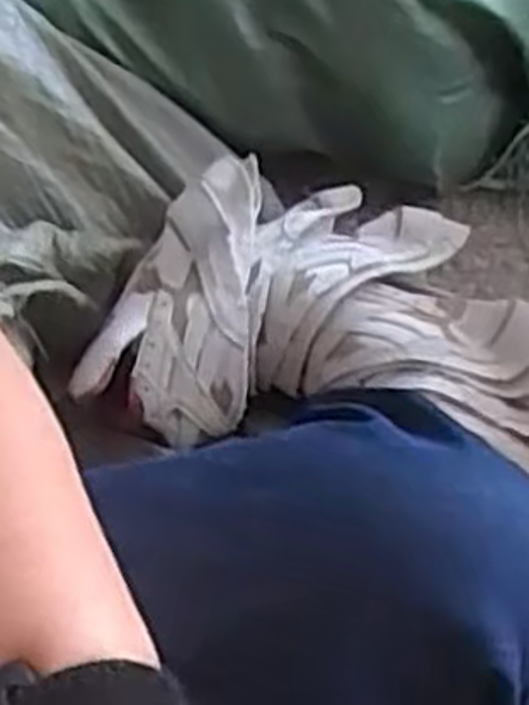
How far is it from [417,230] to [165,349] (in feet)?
0.793

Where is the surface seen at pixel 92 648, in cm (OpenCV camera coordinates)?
(-4.1, 7.0, 28.8)

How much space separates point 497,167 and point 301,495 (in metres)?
0.766

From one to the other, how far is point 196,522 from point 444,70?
662mm

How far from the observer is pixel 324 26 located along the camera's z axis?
963mm

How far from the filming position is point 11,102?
2.999 ft

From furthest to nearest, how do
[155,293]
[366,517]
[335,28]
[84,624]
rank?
[335,28], [155,293], [366,517], [84,624]

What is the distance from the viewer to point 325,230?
0.952m

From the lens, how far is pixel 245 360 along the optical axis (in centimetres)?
86.2

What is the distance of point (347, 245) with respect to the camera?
0.912 m

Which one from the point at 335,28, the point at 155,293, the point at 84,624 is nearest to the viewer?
the point at 84,624

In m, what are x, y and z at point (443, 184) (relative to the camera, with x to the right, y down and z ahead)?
(0.167, -0.157, 1.072)

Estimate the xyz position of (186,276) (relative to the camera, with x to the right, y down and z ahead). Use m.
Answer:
(-0.058, -0.057, 0.863)

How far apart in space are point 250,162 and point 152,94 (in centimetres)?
12.5

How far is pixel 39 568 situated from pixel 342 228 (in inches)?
26.81

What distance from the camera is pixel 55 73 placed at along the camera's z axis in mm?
934

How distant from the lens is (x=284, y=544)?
387 millimetres

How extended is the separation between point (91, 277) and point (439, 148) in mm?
338

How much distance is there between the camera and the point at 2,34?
908 millimetres

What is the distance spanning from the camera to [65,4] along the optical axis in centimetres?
99.0

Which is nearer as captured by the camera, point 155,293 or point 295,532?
point 295,532

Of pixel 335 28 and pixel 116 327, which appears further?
pixel 335 28

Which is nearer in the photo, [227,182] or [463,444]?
[463,444]
